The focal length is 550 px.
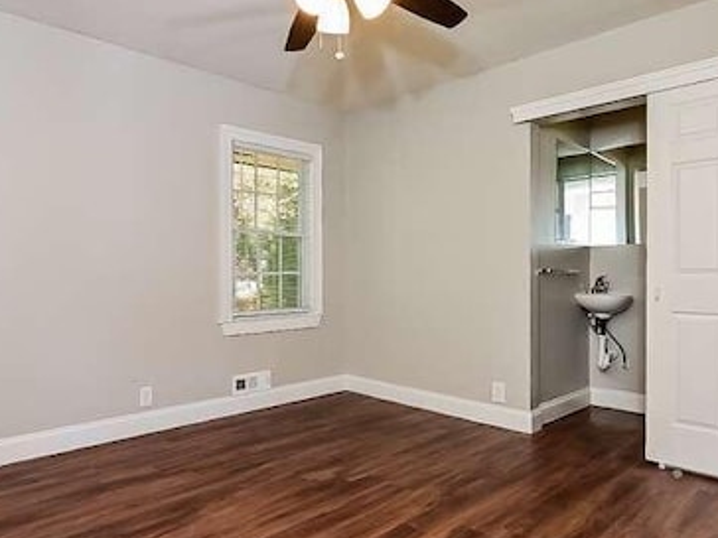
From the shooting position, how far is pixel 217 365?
414 cm

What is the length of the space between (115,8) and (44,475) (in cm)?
268

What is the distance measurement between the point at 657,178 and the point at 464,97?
154cm

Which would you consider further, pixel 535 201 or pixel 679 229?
pixel 535 201

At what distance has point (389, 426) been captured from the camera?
4039mm

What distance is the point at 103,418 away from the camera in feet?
11.4

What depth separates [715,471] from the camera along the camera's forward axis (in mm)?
3217

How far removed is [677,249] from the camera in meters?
3.36

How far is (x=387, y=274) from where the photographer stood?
15.9ft

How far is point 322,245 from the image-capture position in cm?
497

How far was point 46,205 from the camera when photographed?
3220 mm

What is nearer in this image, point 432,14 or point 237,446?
point 432,14

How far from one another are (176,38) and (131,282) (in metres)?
1.64

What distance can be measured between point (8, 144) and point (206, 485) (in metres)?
2.28

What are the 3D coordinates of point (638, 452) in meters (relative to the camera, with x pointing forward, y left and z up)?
(3.63, -1.71, -1.14)

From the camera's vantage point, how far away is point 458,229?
439 centimetres

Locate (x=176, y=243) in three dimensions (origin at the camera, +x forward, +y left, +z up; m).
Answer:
(3.90, 1.34, 0.19)

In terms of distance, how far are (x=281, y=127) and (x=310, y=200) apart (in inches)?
27.0

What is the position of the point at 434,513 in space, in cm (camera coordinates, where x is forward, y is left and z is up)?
(265, -35, -116)

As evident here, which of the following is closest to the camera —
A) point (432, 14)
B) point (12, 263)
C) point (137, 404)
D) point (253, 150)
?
point (432, 14)

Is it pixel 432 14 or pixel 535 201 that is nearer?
pixel 432 14

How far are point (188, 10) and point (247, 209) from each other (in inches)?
65.8

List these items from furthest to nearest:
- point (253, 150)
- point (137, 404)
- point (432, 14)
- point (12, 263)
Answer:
point (253, 150) > point (137, 404) > point (12, 263) > point (432, 14)
